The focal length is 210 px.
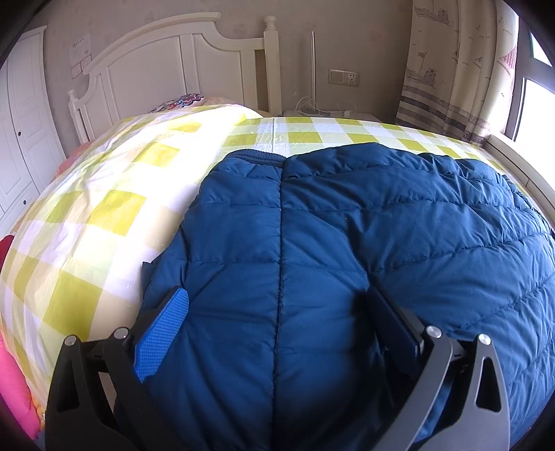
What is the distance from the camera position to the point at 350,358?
0.088 meters

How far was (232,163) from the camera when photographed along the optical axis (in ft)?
0.671

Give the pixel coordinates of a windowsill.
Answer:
[517,158]

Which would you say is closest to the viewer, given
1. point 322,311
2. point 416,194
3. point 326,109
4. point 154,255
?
point 322,311

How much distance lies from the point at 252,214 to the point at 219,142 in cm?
27.5

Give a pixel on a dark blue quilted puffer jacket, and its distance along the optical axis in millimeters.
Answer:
[347, 226], 142 millimeters

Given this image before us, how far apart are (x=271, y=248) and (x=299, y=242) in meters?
0.018

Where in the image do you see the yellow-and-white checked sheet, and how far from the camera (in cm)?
[103,207], 18.0 cm

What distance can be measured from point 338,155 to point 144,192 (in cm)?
21.8

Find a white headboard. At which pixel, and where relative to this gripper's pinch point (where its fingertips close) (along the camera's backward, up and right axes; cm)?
[180, 58], offset (-67.3, 95.5, -51.6)

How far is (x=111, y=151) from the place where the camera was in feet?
0.852

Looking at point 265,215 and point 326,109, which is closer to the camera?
point 265,215

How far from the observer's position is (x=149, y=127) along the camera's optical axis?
307mm

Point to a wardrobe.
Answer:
(20, 121)

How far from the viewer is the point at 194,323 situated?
10.3 centimetres

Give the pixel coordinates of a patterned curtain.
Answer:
[451, 69]

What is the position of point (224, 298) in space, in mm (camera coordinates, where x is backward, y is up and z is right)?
(-111, -38, -28)

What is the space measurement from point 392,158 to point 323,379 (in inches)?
7.60

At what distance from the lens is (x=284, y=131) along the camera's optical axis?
1.324 feet

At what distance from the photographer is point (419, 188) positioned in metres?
0.146

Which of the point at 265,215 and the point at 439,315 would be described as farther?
the point at 265,215

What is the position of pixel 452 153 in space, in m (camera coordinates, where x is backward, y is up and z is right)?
(-0.360, 0.180, 0.424)

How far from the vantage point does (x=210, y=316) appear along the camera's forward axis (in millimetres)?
106
